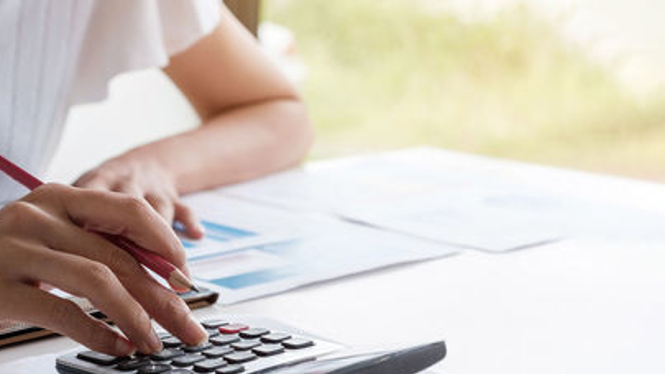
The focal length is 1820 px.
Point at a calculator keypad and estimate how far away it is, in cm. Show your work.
Pixel: (207, 356)
Opposite edges: (79, 360), (329, 343)
Size in pixels = sqrt((329 - 79)^2 + (360 - 343)^2) = 251 px
Real size ≈ 12.5 cm
Distance from the camera = focal length * real size / size in pixels = 1820 * 12.5 / 251 = 90.6 cm
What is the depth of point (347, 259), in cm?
115.5
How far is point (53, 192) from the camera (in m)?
0.970
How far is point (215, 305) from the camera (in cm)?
105.9
